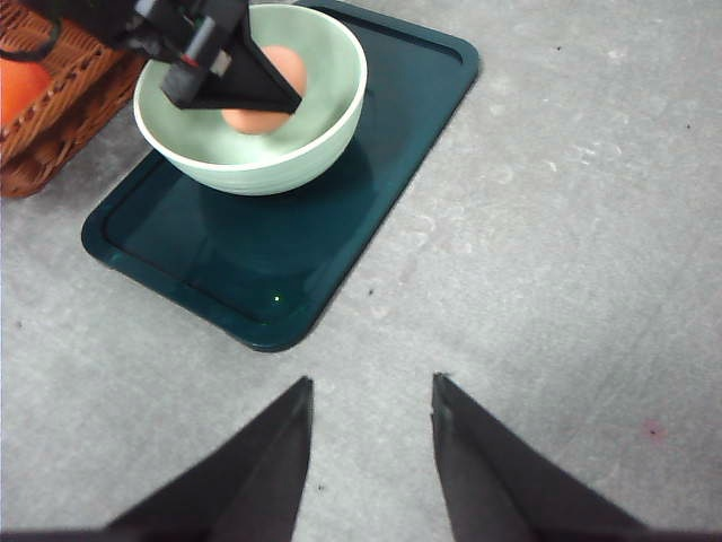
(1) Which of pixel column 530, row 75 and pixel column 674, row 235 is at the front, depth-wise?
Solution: pixel column 674, row 235
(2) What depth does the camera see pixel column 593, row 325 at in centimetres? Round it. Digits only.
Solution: 28
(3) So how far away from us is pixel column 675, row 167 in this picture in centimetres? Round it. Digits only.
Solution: 32
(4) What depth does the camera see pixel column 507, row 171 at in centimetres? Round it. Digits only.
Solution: 33
